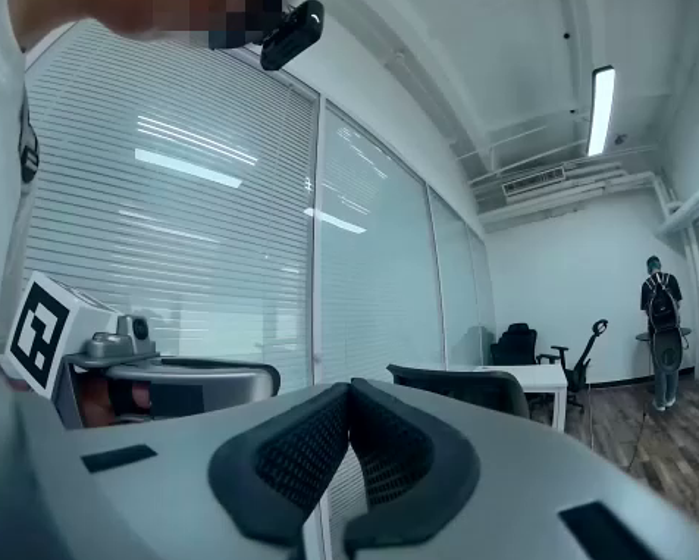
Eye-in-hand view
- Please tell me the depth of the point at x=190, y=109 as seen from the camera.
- 0.509 m
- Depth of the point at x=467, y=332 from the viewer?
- 1.918 m
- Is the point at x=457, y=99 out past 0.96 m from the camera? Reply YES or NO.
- YES
